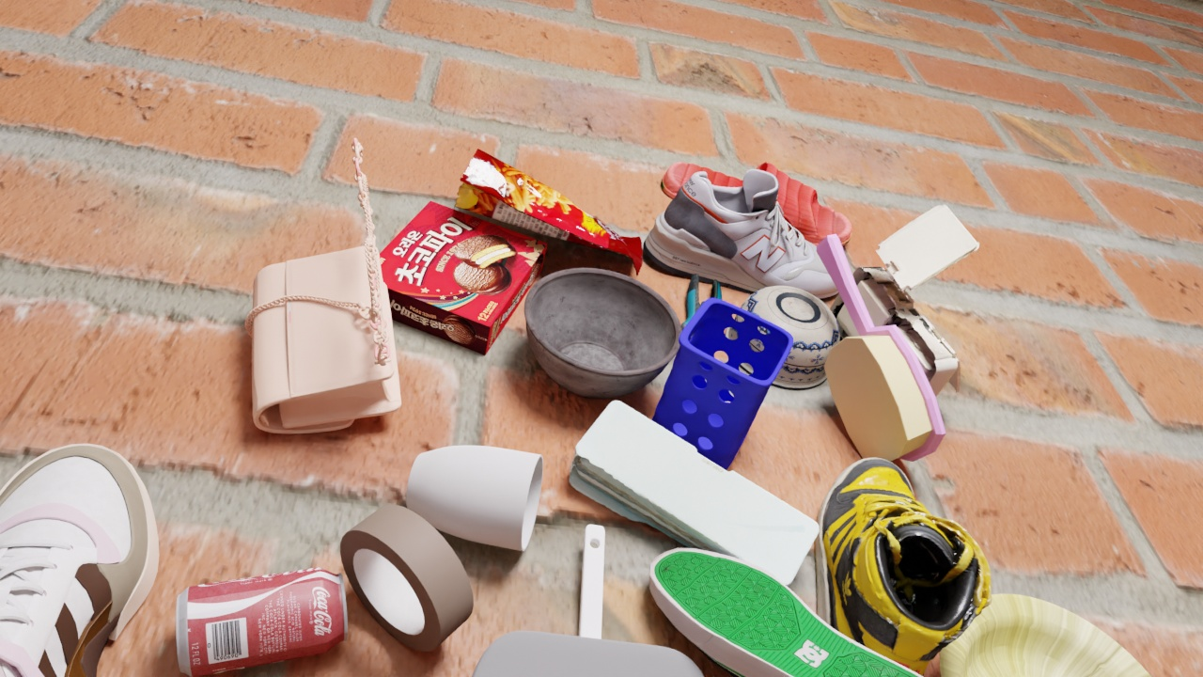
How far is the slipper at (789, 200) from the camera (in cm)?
108.7
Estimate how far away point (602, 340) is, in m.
0.76
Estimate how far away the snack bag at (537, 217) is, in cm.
91.9
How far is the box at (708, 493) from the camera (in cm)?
69.1
